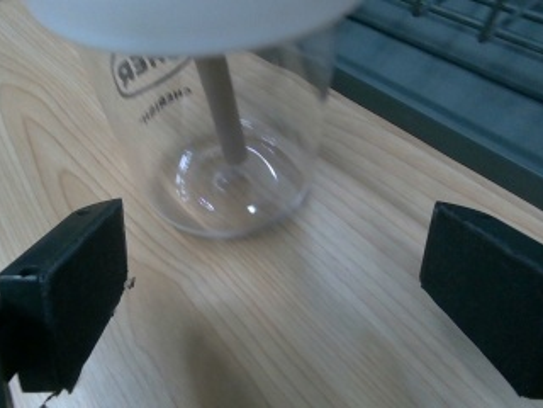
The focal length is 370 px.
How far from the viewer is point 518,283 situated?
0.236 ft

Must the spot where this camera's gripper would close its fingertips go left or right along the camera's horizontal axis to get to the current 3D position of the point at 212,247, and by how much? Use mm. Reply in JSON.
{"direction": "left", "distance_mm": 21}

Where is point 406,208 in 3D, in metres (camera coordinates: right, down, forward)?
(0.053, 0.002, 0.153)

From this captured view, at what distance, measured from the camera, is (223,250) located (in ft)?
0.457

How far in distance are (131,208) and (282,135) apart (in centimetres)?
7.5

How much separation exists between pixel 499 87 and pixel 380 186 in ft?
0.212

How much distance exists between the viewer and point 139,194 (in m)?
0.154

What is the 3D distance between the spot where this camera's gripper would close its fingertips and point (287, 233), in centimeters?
3.3

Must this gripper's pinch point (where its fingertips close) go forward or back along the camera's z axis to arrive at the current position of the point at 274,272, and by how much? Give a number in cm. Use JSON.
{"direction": "forward", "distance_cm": 2.2}

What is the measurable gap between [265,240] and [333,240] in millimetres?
26

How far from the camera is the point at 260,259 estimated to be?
0.452 ft

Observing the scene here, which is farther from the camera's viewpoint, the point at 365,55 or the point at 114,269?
the point at 365,55

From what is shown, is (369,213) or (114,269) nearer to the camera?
(114,269)

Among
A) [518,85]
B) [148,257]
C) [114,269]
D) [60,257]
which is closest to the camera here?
[60,257]

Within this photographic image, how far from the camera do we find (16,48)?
0.220 m

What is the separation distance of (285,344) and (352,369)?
21 millimetres

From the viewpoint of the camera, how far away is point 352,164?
16.6 cm

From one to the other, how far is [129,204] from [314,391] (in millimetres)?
100

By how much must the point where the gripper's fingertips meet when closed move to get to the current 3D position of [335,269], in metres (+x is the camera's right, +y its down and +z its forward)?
(0.025, 0.015, 0.024)

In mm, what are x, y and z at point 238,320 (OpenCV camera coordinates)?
(-11, 39, 124)

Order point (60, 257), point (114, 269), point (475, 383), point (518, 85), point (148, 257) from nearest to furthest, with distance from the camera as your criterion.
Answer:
1. point (60, 257)
2. point (114, 269)
3. point (475, 383)
4. point (148, 257)
5. point (518, 85)

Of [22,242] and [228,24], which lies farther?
[22,242]

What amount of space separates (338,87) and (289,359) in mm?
135

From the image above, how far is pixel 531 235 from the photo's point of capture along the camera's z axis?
0.481 ft

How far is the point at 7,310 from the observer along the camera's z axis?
0.058m

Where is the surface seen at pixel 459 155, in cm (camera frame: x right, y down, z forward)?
(8.0, -2.1, 16.5)

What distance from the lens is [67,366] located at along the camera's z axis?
0.064 m
